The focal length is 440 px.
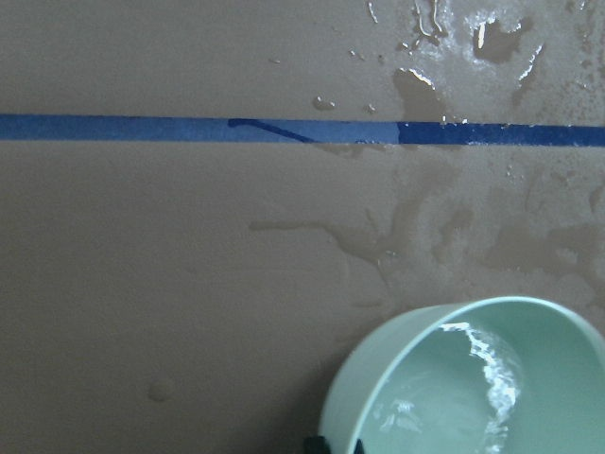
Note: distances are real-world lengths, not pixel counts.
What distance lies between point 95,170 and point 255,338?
92 mm

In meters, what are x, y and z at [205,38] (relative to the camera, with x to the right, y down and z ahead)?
(-0.040, -0.078, 0.179)

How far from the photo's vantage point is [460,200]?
0.662 ft

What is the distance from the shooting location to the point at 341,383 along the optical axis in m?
0.177

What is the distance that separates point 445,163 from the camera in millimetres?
200

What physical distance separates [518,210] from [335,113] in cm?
9.9

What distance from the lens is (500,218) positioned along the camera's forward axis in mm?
206

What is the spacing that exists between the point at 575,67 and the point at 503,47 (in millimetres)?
41

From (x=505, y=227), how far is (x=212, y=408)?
0.503 ft

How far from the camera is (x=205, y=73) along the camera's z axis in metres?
0.179

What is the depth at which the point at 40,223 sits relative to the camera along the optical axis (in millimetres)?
166

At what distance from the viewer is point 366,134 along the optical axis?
0.193m

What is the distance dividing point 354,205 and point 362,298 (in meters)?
0.041

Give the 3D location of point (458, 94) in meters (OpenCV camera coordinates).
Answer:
(0.071, -0.062, 0.201)

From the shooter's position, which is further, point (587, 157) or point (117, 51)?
point (587, 157)

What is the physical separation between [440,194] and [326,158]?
0.181 feet

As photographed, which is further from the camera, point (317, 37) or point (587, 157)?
point (587, 157)

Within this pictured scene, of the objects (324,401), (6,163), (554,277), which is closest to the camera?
(6,163)

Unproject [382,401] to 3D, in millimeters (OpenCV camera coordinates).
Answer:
(34, 73, 186)

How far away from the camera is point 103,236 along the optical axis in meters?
0.170

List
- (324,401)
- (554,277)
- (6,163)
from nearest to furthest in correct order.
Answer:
(6,163)
(324,401)
(554,277)

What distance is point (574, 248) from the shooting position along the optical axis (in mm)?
214

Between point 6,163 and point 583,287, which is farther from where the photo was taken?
point 583,287
